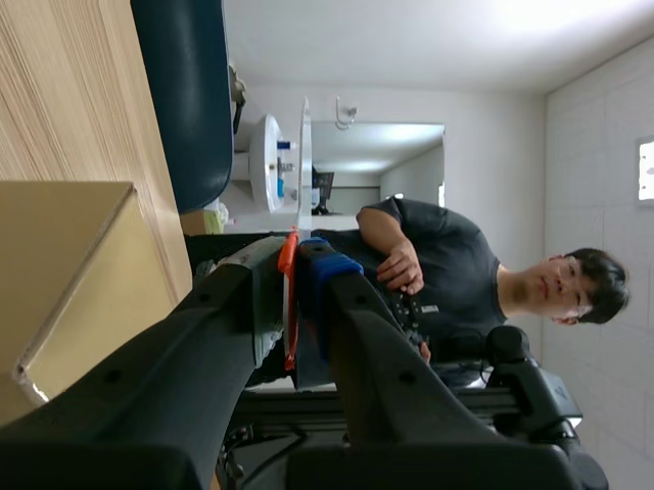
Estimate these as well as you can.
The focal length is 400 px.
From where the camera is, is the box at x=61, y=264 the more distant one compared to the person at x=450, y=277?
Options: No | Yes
No
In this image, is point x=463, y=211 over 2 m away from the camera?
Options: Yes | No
Yes
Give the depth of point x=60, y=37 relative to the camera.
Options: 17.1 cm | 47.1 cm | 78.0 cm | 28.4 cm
28.4 cm
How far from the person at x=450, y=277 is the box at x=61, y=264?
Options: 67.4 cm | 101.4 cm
101.4 cm
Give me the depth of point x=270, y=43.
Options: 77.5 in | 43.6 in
77.5 in
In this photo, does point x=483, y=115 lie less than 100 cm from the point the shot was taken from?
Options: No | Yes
No
